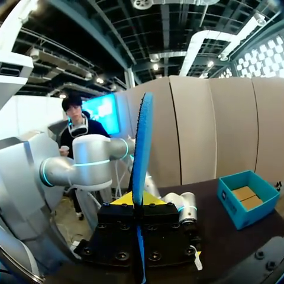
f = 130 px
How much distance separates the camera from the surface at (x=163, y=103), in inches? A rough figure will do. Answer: 63 inches
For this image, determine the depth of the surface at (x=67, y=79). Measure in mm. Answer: 4573 millimeters
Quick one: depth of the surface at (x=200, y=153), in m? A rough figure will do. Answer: 1.73 meters
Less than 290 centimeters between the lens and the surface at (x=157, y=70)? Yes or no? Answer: No
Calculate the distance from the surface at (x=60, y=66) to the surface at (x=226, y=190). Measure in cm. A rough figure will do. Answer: 550 centimeters
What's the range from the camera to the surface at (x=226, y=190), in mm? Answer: 578 millimeters
